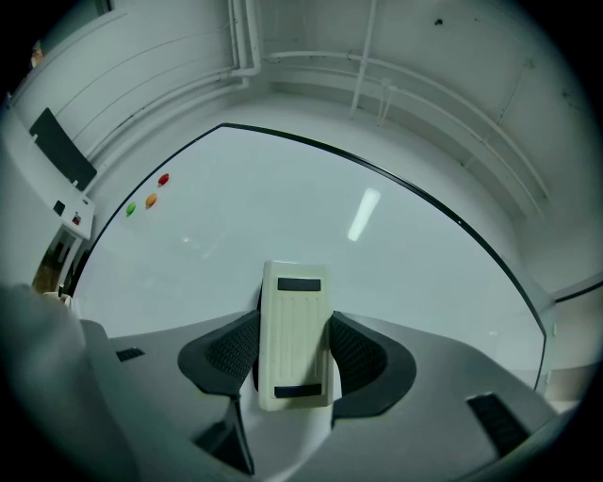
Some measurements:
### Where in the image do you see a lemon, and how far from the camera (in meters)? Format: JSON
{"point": null, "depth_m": null}

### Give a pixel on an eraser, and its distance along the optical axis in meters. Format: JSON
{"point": [294, 334], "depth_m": 0.09}

